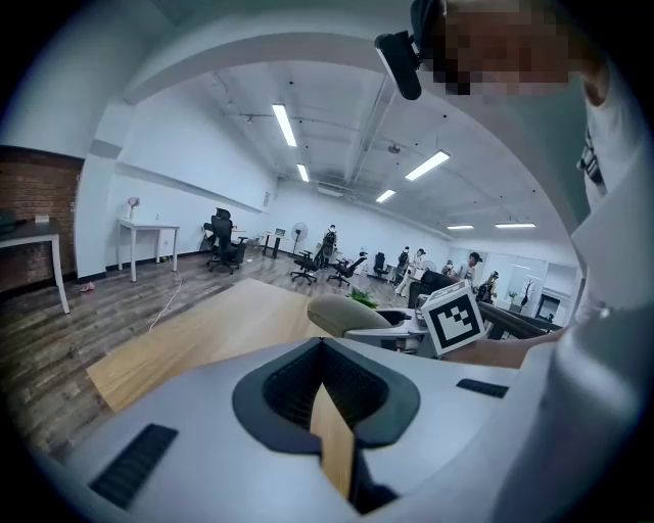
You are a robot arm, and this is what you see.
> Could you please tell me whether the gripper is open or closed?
It looks partly open.
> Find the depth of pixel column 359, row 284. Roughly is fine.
15 feet.
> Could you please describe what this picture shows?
A wide-angle view from a gripper shows a wooden table in a large white room with office chairs, desks and several people, with a person close to the camera on the right.
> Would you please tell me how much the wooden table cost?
I can't tell from the photo.
